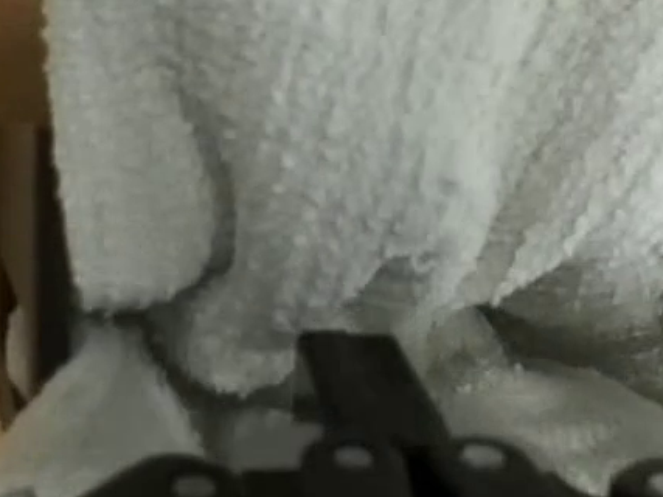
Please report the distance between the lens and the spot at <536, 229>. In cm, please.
about 18.2cm

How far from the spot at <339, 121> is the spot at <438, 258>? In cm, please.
about 2.7cm

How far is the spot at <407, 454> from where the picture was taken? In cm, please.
about 13.7cm

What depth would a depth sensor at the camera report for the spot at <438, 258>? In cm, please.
about 18.1cm

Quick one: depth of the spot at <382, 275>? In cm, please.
about 18.3cm

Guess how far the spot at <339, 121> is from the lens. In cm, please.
about 17.5cm

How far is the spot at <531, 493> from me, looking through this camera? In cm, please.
about 12.5cm

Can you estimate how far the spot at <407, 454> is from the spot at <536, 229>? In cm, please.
about 5.8cm

